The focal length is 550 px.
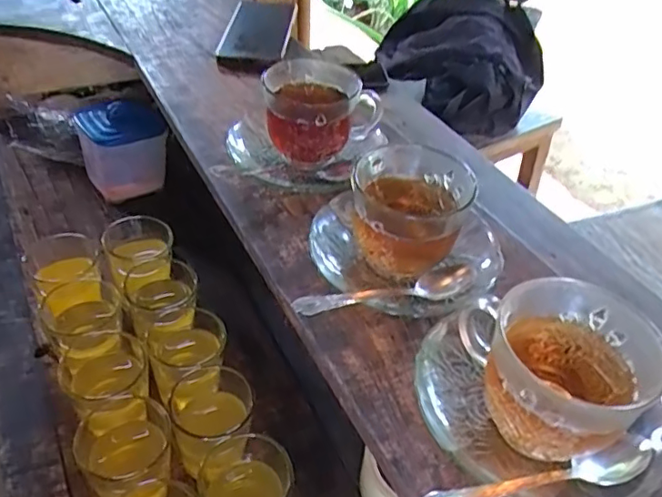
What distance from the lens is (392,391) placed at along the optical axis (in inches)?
13.12

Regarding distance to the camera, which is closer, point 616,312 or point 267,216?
point 616,312

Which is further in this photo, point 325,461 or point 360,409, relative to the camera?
point 325,461

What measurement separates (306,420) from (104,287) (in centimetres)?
20.6

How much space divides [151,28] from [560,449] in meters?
0.645

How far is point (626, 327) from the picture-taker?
0.969 feet

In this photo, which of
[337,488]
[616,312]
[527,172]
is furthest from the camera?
[527,172]

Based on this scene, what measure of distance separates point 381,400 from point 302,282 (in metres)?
0.104

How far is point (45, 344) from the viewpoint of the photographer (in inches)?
19.20

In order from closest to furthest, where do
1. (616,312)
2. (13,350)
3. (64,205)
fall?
1. (616,312)
2. (13,350)
3. (64,205)

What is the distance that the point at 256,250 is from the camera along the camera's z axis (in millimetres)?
415

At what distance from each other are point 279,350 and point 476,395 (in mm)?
237

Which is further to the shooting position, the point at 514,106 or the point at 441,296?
the point at 514,106

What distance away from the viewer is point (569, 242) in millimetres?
658

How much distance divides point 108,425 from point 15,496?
8.6 cm

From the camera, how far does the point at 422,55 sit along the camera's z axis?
1.059m

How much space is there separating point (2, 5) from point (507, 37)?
0.851 m

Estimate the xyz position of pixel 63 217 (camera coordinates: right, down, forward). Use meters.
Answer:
(-0.287, -0.034, 0.594)

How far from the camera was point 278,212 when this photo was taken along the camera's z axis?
0.447m

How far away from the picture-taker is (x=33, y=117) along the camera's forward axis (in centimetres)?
64.9

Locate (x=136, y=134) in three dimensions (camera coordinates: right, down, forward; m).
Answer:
(-0.211, -0.124, 0.601)

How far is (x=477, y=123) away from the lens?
103.3cm

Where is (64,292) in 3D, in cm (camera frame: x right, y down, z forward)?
(-22.1, 3.6, 45.8)
